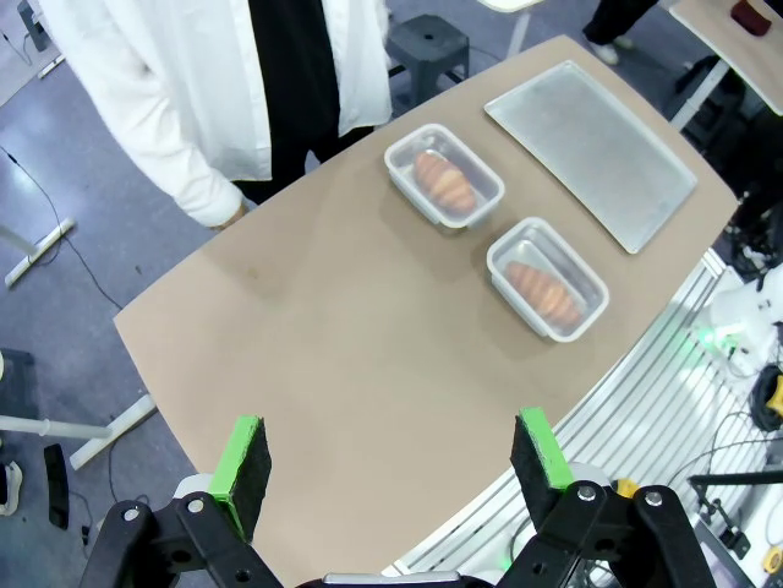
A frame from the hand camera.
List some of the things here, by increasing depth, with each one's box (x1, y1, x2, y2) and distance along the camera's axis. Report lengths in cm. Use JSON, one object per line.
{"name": "croissant", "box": [504, 261, 581, 328], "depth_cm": 65.9}
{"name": "clear plastic container", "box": [487, 217, 609, 342], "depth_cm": 71.8}
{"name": "clear plastic container", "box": [384, 124, 505, 229], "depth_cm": 72.9}
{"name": "croissant", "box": [415, 152, 476, 214], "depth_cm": 75.6}
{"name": "silver metal tray", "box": [484, 61, 696, 254], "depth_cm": 79.9}
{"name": "gray plastic stool", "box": [387, 15, 470, 107], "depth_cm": 149.4}
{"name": "gray plastic stool", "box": [0, 349, 34, 398], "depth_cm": 149.7}

